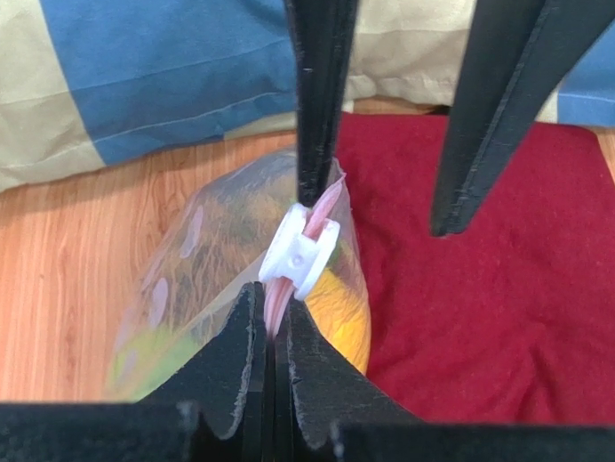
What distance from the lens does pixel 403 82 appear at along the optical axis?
1.457 feet

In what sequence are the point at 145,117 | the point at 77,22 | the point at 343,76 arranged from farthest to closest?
the point at 145,117, the point at 77,22, the point at 343,76

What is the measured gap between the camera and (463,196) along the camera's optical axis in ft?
0.392

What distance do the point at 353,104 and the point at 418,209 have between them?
0.117 metres

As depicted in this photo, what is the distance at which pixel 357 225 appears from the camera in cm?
41.2

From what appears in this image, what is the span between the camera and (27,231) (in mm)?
460

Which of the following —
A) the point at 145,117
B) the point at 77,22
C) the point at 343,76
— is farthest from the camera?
the point at 145,117

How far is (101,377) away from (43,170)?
0.160 m

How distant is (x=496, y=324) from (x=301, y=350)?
0.316 meters

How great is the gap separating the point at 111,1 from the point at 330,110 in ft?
0.984

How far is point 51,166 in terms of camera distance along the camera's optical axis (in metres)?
0.417

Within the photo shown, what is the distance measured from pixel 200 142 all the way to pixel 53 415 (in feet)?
1.474

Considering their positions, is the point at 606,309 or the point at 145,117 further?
the point at 145,117

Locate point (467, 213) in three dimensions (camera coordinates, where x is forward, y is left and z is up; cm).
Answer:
(12.3, -3.3, 0.4)

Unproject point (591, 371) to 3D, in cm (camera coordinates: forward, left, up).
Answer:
(36.4, -17.4, -8.7)

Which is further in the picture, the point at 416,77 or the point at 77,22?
the point at 416,77

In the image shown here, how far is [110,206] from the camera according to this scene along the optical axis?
0.464m

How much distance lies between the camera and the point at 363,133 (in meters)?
0.435

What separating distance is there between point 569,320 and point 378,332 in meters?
0.122

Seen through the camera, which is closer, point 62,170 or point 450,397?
point 450,397

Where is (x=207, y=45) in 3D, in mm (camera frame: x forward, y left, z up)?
(378, 67, 122)

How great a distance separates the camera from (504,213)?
0.408 metres

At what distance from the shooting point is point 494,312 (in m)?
0.391
